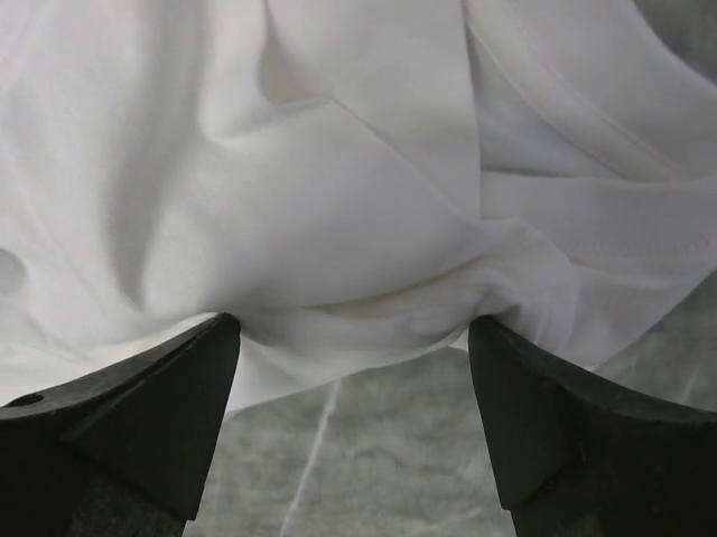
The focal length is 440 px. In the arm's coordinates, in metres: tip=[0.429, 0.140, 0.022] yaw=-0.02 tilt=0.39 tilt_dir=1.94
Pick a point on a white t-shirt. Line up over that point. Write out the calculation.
White t-shirt: at (270, 162)
Going straight down, the gripper lands at: (351, 320)
Offset right in the image ≈ -0.022 m
Offset up in the image ≈ 0.054 m
Image right, in the arm's axes = (cos(yaw), sin(yaw)) = (cos(-0.02), sin(-0.02)) = (1.000, -0.020)
Image up, in the arm's axes = (-sin(yaw), cos(yaw)) = (0.020, 1.000)
Move = offset right × image right + offset up × image up = -0.022 × (1.000, -0.020) + 0.054 × (0.020, 1.000) = (-0.021, 0.054) m
New position = tip + move = (0.429, 0.140) + (-0.021, 0.054) = (0.408, 0.194) m
Distance to move = √((-0.021)² + 0.054²) = 0.058 m
Lined up before moving (within 0.02 m)? 0.058 ≥ 0.02, so no
